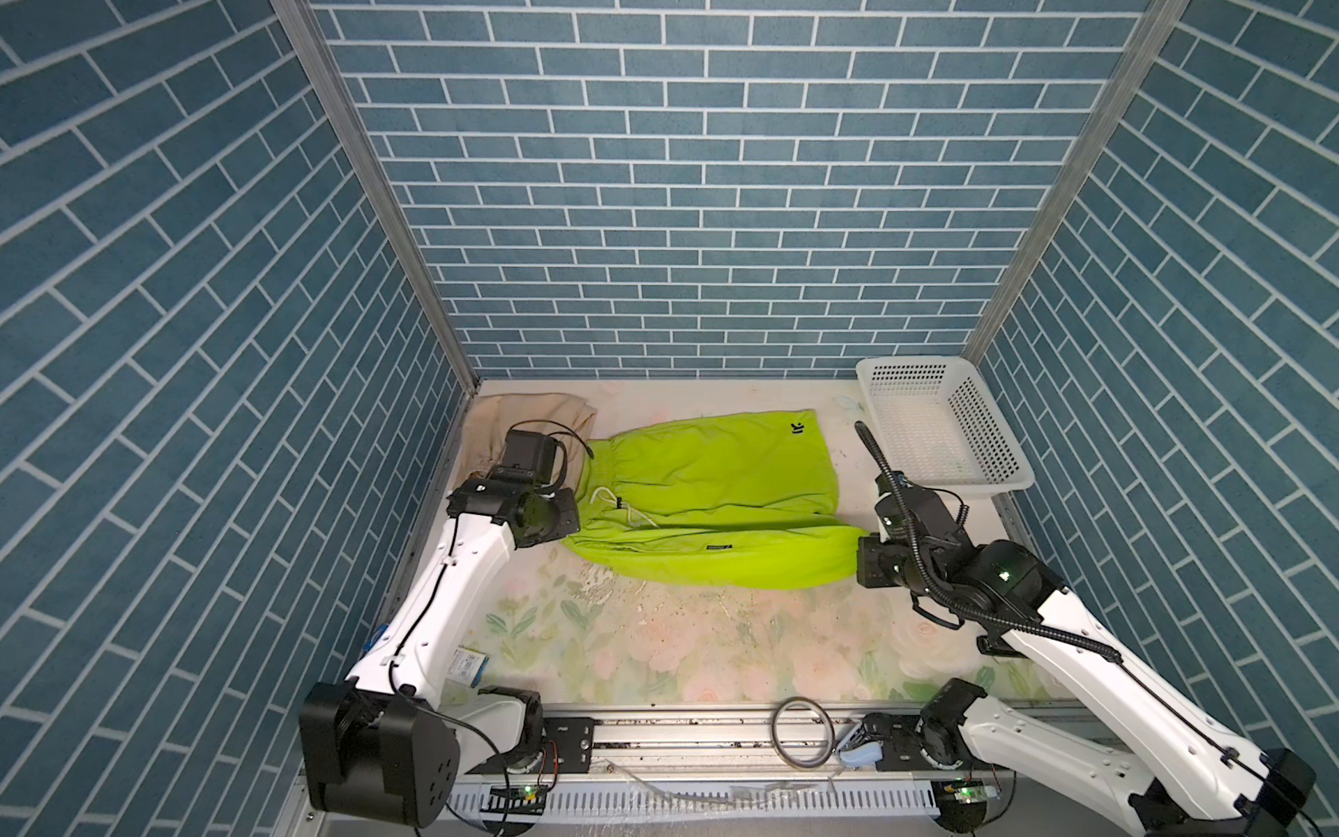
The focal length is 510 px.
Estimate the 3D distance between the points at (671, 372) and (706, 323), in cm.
17.2
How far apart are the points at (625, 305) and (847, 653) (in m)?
0.81
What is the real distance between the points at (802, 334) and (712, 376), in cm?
24.6
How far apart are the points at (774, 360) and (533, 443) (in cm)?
75.0
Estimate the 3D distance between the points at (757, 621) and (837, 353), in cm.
66.9
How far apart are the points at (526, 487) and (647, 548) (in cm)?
28.8
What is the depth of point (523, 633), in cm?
86.2
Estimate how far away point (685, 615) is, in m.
0.88
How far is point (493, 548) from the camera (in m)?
0.52
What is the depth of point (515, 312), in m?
1.14
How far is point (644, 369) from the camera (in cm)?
128.2
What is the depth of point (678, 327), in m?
1.18
